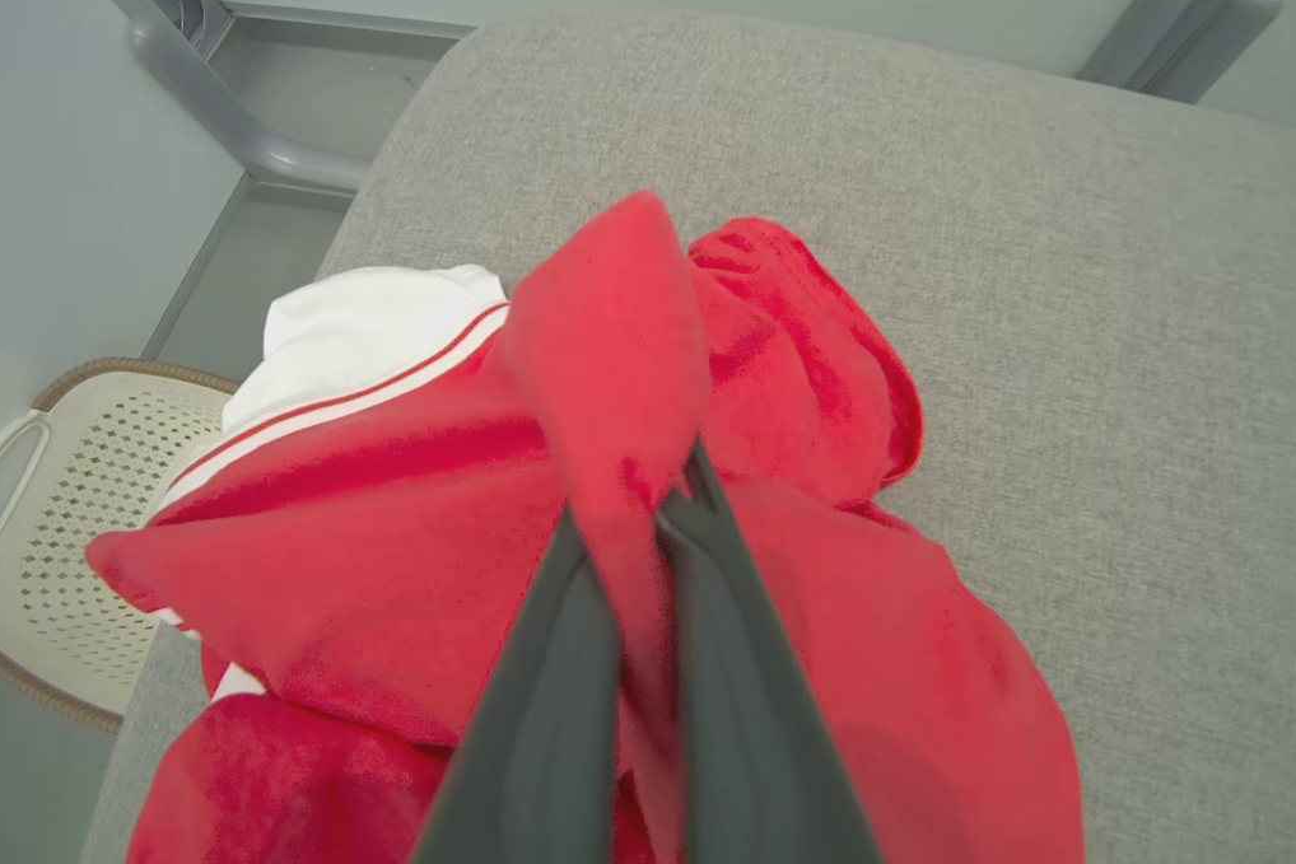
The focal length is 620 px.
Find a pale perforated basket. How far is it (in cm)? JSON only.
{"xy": [126, 414], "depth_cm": 52.1}
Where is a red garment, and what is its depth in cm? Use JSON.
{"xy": [341, 560], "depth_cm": 15.4}
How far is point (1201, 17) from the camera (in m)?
0.497
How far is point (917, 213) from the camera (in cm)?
25.4
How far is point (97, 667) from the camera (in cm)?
49.1
